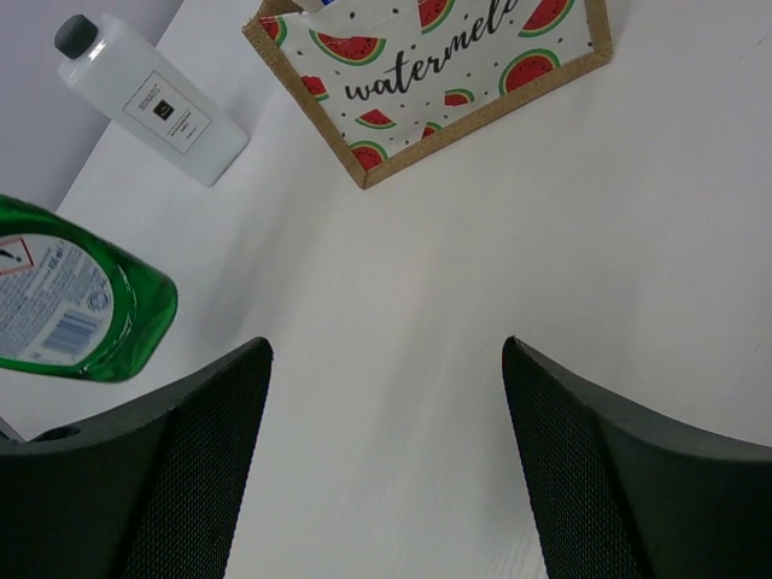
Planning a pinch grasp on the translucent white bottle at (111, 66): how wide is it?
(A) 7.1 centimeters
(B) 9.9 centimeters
(A) 7.1 centimeters
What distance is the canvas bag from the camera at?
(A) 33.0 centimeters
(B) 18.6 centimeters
(A) 33.0 centimeters
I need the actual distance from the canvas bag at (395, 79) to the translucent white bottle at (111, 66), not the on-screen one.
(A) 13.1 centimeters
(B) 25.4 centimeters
(B) 25.4 centimeters
